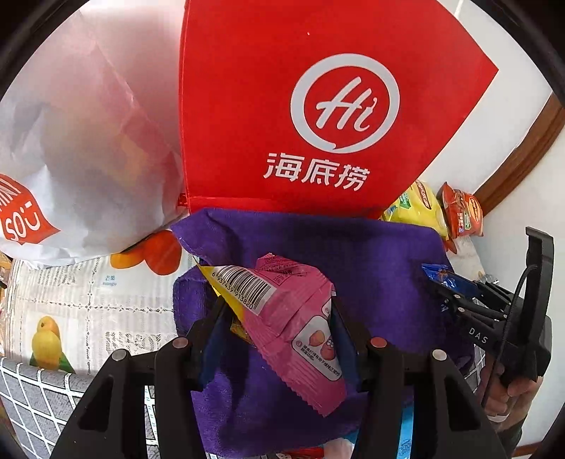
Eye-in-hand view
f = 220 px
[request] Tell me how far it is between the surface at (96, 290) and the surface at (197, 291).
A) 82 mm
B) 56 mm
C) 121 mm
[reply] C
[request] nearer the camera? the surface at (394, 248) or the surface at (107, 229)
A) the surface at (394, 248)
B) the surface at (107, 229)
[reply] B
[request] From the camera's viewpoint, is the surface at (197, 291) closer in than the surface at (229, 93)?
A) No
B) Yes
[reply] A
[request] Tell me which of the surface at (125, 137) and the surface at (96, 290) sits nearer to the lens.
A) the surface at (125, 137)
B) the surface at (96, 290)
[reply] A
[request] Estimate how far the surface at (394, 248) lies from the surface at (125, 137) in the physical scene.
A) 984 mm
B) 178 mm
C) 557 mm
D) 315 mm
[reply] D
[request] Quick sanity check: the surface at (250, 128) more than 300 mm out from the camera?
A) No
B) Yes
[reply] A
